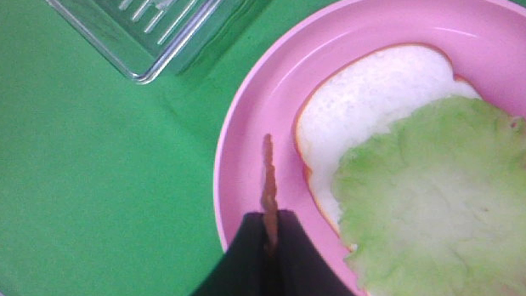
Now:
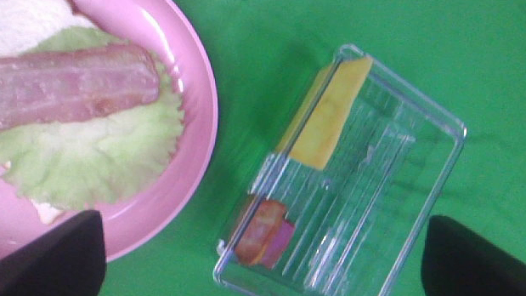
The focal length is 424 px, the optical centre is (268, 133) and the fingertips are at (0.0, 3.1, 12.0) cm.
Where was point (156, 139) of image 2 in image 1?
out of view
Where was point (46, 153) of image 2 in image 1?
[395, 244]
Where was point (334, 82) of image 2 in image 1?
out of view
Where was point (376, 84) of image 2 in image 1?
out of view
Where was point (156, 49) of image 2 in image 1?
out of view
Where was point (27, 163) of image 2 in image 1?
[373, 251]
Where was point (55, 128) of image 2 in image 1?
[411, 216]
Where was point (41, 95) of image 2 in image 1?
[403, 176]
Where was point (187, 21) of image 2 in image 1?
out of view
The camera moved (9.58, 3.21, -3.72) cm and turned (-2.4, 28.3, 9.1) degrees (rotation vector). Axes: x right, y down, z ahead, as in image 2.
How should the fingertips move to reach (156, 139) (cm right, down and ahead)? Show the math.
Match in image 1: out of view, so can't triangulate
Depth by eye: about 28.1 cm
Right of the camera = (x - centre x) * depth / focal length = (156 - 268) * 28.1 / 424 = -7.4 cm
Down from the camera = (y - centre y) * depth / focal length = (139 - 133) * 28.1 / 424 = 0.4 cm
Offset = (right, down, depth) - fingertips = (-7.4, 0.4, 28.1) - (0.0, 3.1, 12.0) = (-7.4, -2.7, 16.1) cm
If I closed now, would that point be between the fingertips? no
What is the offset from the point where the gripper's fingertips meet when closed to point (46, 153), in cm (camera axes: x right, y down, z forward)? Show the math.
Match in image 1: (395, 244)
Lens distortion: small
Without the rotation = (395, 244) rotated by (2.4, -28.3, -9.1) degrees = (195, 218)
Shift in x = 195 - 46 = 149 px
Pixels from centre = 195 - 268 = -73 px
Depth = (focal length * move right - pixels from centre * move ahead) / shift = (424 * 9.58 - (-73) * (-3.72)) / 149 = (4061.92 - 271.56) / 149 = 3790.36 / 149 = 25.4 cm
Right of the camera = (x - centre x) * depth / focal length = (46 - 268) * 25.4 / 424 = -13.3 cm
Down from the camera = (y - centre y) * depth / focal length = (153 - 133) * 25.4 / 424 = 1.2 cm
Offset = (right, down, depth) - fingertips = (-13.3, 1.2, 25.4) - (0.0, 3.1, 12.0) = (-13.3, -1.9, 13.4) cm
If I closed now, would that point be between the fingertips? no
